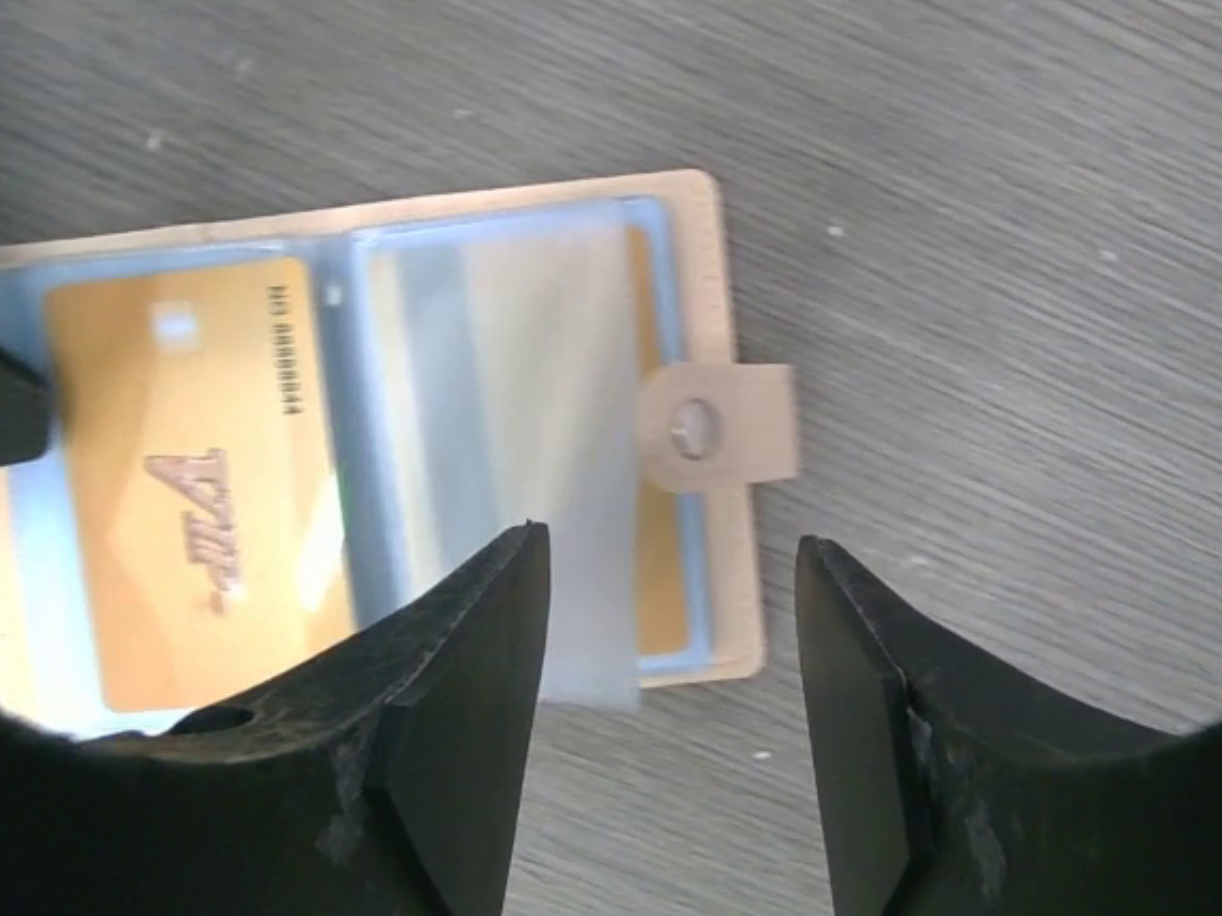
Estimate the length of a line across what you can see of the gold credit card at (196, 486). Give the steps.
True span ≈ 5.3 cm
Endpoints: (72, 504), (333, 468)
Span in the image = √((333 − 72)² + (504 − 468)²) = 263 px
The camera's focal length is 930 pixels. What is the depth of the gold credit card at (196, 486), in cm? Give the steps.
Depth = focal length × true span / span in the image = 930 × 5.3 / 263 = 18.7 cm
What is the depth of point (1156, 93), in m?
0.184
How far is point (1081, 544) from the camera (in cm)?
19.5
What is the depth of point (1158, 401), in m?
0.192
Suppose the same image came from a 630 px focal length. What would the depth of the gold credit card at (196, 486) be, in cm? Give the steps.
Depth = focal length × true span / span in the image = 630 × 5.3 / 263 = 12.7 cm
